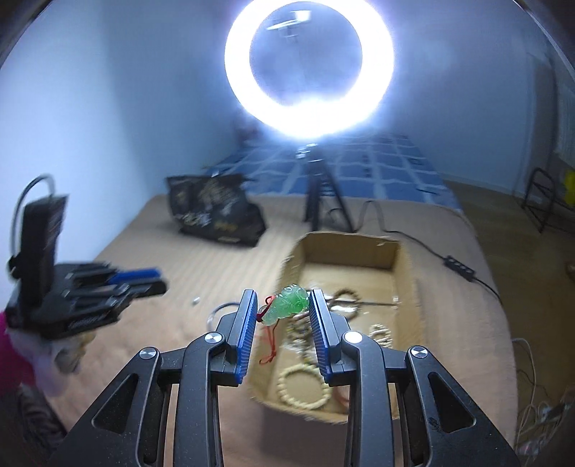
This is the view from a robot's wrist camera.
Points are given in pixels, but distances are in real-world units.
Measured point to point, point 393,358 and point 361,379 are 2cm apart.
As for point 152,389 and point 423,132, the farther away is point 423,132.
The picture puts point 187,338 at a depth of 29cm.
Looking at point 390,269 and point 361,379, what sits nearer the lens is point 361,379.
